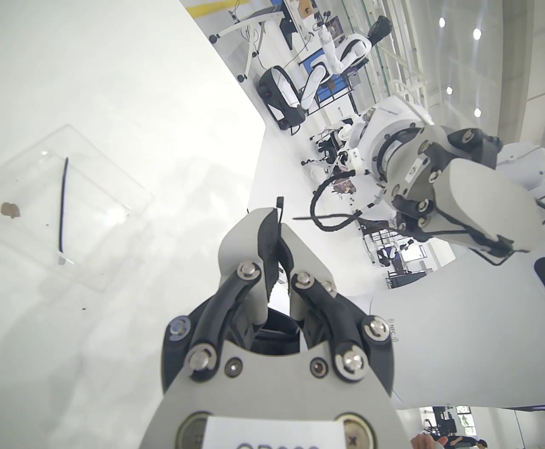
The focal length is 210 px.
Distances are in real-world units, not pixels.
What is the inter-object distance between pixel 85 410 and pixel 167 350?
0.558ft

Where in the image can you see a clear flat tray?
[97,170]

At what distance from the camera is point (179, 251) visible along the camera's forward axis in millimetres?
263

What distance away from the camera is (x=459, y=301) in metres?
0.300

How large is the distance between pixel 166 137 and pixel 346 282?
325.1 centimetres

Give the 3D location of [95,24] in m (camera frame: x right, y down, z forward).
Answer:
(-0.247, -0.271, 0.241)

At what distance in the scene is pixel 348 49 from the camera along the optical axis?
2.011 metres

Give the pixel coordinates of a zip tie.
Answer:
(280, 204)

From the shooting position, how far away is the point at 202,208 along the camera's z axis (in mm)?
319

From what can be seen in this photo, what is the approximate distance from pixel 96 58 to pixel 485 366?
2.189ft

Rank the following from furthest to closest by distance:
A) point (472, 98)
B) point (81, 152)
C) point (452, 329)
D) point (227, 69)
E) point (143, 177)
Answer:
point (472, 98) > point (227, 69) > point (452, 329) > point (143, 177) > point (81, 152)

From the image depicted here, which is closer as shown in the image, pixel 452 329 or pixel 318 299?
pixel 318 299

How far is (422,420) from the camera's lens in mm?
3609

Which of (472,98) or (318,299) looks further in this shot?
(472,98)

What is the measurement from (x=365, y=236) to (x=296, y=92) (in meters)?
3.909

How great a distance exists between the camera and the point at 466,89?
13.379 feet

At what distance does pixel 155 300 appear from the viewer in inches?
8.58

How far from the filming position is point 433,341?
30.4 centimetres

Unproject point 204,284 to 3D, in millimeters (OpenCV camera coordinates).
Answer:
(-101, 83, 279)

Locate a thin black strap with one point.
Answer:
[330, 216]
